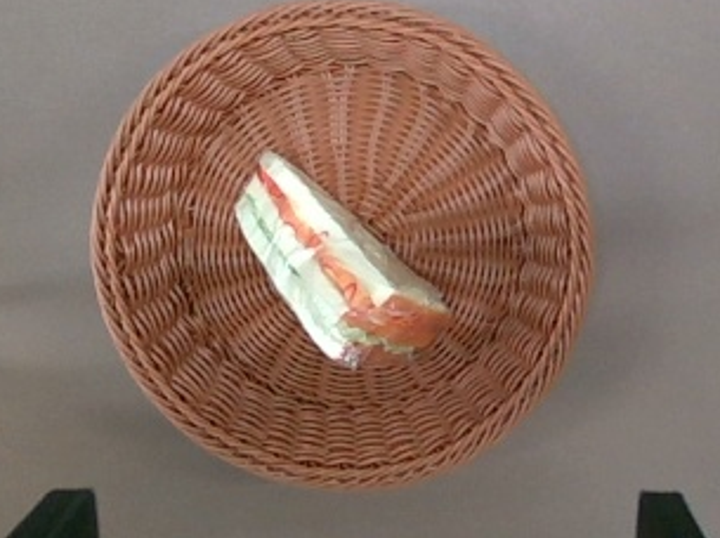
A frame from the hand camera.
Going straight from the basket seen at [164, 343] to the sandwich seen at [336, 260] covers 14.9 centimetres.
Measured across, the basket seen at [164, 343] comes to 29.3 centimetres.
